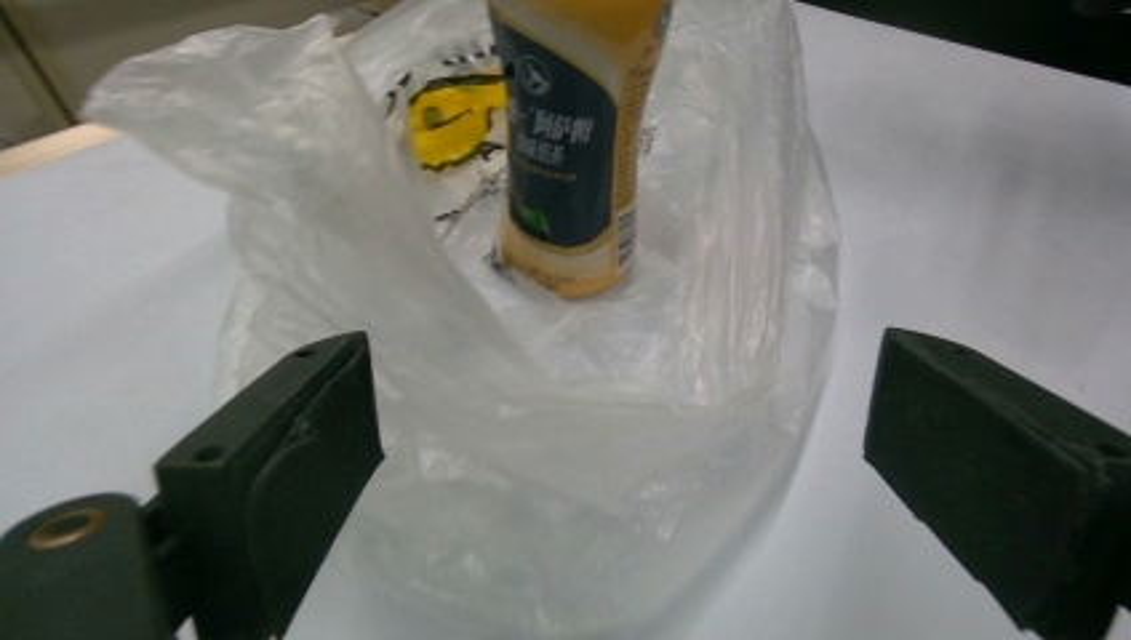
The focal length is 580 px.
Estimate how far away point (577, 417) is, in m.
0.209
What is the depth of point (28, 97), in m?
1.118
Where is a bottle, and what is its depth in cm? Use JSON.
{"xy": [580, 46], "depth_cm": 17.5}
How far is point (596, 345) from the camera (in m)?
0.234
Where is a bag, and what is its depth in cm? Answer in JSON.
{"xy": [596, 420], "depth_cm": 21.0}
